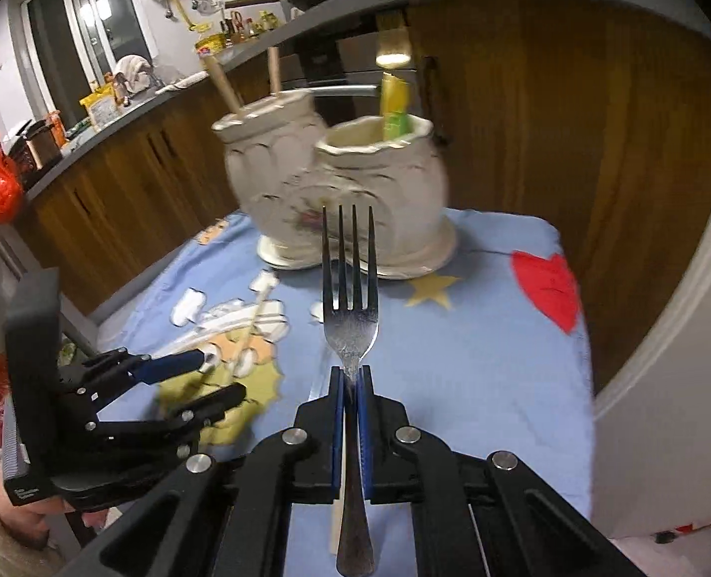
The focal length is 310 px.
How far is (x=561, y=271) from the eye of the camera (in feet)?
0.72

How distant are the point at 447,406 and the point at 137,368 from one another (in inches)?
8.34

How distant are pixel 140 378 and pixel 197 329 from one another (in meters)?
0.09

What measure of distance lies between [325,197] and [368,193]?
0.117 feet

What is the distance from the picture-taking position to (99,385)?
143mm

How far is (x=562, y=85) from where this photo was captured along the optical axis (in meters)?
0.22

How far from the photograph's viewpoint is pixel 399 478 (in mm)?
65

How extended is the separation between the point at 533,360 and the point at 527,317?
3.6 centimetres

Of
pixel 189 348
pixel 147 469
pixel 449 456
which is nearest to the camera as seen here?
pixel 449 456

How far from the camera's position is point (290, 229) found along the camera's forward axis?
0.24 m

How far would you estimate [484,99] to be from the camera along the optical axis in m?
0.32

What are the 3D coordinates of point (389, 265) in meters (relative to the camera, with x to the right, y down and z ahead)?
(0.025, -0.017, 0.228)

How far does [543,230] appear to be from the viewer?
0.26m

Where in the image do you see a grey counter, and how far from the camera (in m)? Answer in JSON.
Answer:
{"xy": [136, 109], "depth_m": 0.836}

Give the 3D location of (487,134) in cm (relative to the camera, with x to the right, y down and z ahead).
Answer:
(18.3, -21.4, 35.8)

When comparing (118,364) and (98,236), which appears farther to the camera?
(98,236)

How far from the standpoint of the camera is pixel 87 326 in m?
1.07

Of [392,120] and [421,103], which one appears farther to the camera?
[421,103]
